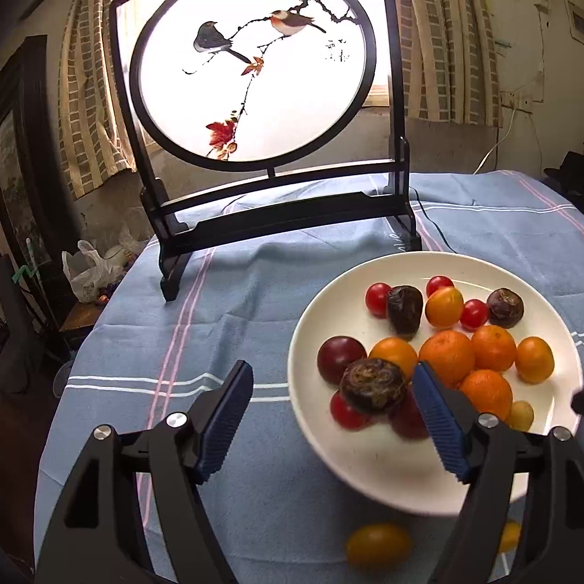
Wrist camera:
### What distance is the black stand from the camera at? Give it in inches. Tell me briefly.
It's roughly 9.7 inches from the lens.

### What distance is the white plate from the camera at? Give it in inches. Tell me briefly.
It's roughly 6.1 inches from the lens.

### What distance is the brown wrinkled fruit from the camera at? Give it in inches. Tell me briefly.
It's roughly 6.1 inches from the lens.

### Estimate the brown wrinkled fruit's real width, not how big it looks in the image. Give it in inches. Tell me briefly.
Roughly 1.5 inches.

